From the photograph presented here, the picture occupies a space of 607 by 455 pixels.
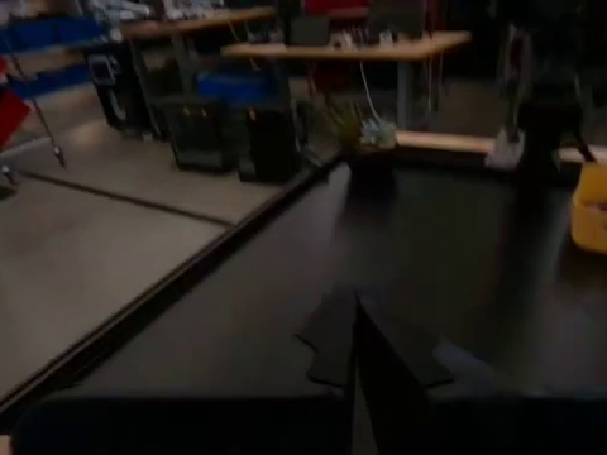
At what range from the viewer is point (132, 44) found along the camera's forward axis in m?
3.412

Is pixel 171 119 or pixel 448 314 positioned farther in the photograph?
pixel 171 119

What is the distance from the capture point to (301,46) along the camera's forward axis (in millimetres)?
2864

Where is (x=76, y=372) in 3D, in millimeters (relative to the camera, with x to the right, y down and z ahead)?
(-236, 151, 427)

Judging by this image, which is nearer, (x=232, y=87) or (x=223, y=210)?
(x=223, y=210)

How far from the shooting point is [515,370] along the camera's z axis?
14.55 inches

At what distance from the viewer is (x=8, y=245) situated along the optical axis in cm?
240.5

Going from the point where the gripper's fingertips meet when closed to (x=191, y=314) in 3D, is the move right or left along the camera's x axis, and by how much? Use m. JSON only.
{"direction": "left", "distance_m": 0.146}

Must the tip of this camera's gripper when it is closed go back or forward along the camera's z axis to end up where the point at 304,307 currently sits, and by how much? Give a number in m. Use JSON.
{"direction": "forward", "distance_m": 0.368}

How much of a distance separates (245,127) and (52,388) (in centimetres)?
241.8

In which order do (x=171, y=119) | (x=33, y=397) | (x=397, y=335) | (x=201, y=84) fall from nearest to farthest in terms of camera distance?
(x=397, y=335), (x=33, y=397), (x=171, y=119), (x=201, y=84)

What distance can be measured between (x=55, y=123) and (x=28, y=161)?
0.728 meters

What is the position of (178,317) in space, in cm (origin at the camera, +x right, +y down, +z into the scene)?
(-14.7, 10.7, 48.8)

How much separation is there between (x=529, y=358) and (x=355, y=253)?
24.5 cm

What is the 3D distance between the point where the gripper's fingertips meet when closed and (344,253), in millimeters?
454

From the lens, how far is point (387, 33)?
267.5cm

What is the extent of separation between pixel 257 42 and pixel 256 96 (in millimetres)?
536

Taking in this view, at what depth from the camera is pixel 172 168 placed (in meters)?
3.172

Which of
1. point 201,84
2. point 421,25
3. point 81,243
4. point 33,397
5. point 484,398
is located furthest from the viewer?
point 201,84

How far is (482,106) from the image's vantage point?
10.946 feet

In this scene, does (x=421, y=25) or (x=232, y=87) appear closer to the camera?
(x=421, y=25)

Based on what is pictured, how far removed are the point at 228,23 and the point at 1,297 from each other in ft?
8.631

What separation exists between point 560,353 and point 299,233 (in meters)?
0.365

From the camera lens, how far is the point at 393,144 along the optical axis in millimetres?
722

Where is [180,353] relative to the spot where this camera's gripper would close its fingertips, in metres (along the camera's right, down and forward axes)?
(-0.144, 0.115, 0.330)

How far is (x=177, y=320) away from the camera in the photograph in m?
0.485

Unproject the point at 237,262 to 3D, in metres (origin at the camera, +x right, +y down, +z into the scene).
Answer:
(-0.092, 0.048, 0.573)
